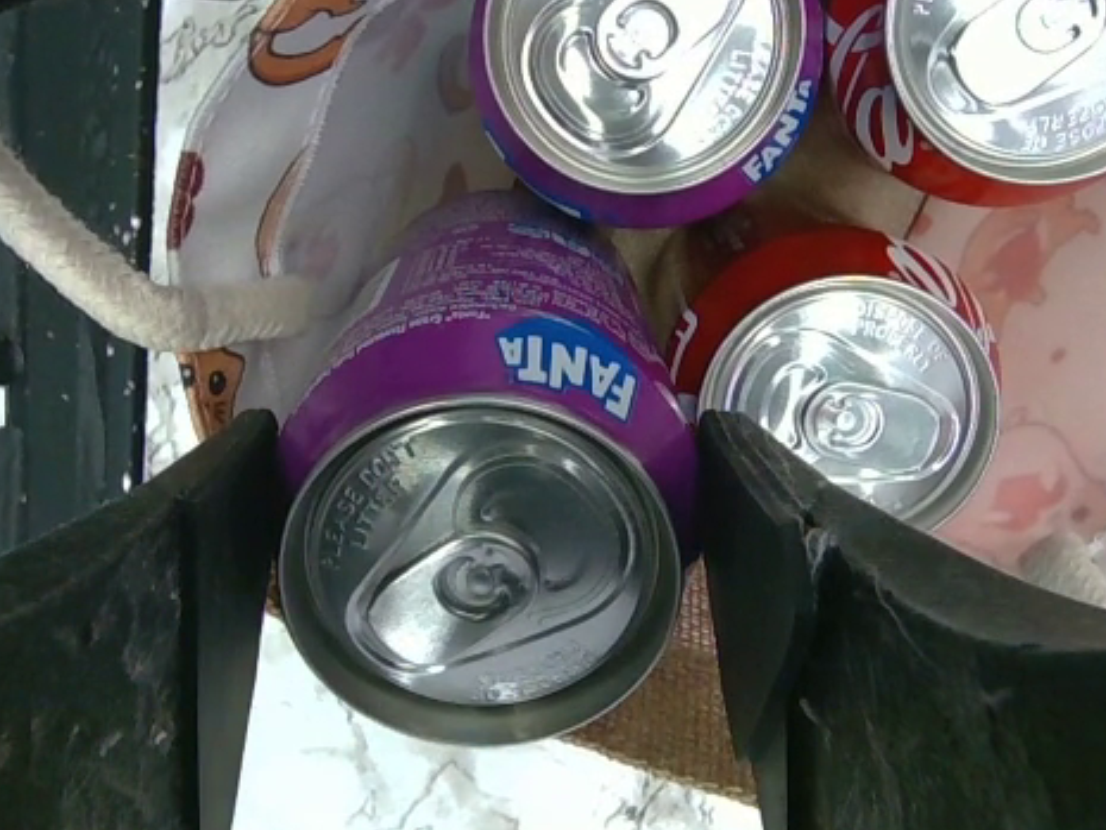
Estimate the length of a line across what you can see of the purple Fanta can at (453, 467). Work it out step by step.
Real span ≈ 5.5 cm
Opposite edges: (283, 464), (695, 472)
Apparent span = √((695 - 283)² + (472 - 464)²) = 412 px
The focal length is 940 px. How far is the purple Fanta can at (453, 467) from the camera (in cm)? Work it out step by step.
Depth = focal length · real span / apparent span = 940 · 5.5 / 412 = 12.5 cm
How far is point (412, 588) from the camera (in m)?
0.121
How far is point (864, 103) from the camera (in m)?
0.163
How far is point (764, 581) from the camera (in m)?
0.108
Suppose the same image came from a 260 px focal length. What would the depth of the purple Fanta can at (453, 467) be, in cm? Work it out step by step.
Depth = focal length · real span / apparent span = 260 · 5.5 / 412 = 3.5 cm
